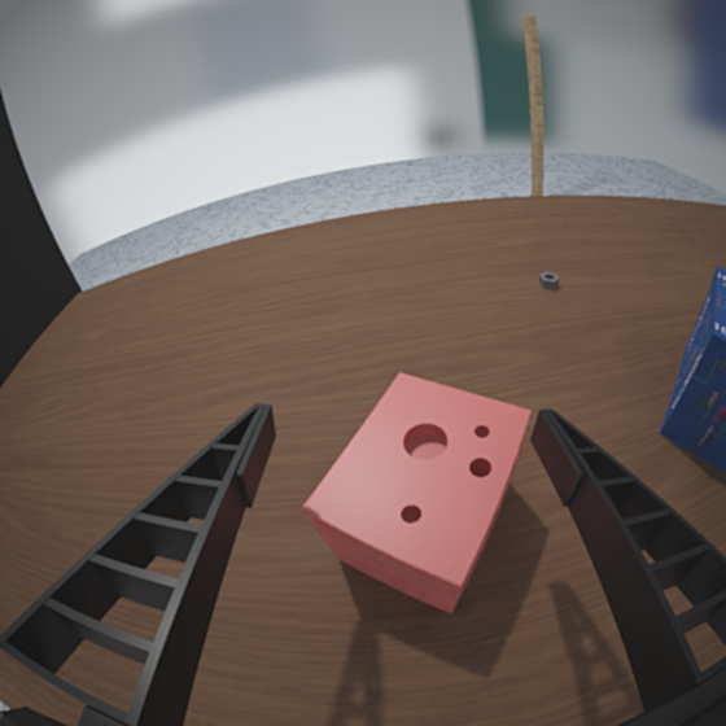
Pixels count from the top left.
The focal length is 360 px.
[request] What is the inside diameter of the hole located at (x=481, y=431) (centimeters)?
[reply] 0.6 cm
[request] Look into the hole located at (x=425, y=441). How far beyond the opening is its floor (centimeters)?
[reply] 0.8 cm
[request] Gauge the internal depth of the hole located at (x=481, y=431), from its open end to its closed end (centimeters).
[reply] 0.5 cm
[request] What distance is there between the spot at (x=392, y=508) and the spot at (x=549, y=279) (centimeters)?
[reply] 27.8 cm
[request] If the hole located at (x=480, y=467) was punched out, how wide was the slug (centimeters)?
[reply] 0.8 cm
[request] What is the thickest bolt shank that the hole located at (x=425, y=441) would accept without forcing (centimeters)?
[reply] 1.7 cm
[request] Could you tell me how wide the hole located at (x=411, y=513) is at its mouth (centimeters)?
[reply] 0.7 cm
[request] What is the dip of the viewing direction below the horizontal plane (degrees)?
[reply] 41 deg
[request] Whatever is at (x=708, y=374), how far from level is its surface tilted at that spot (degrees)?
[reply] 90 deg
